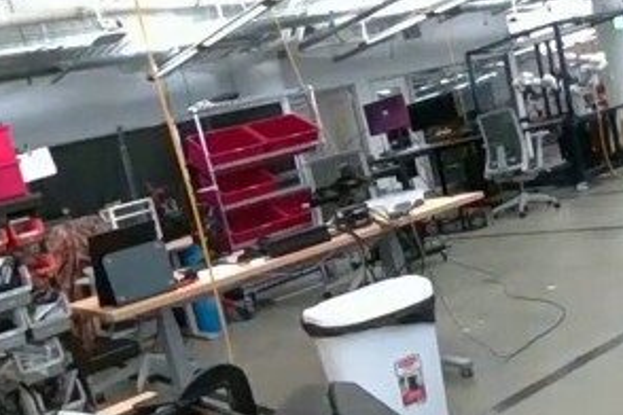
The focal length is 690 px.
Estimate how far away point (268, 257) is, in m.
2.678
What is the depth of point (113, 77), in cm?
522.2
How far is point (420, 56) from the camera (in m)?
5.619
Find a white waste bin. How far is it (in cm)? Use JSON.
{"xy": [371, 327], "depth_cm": 218.9}
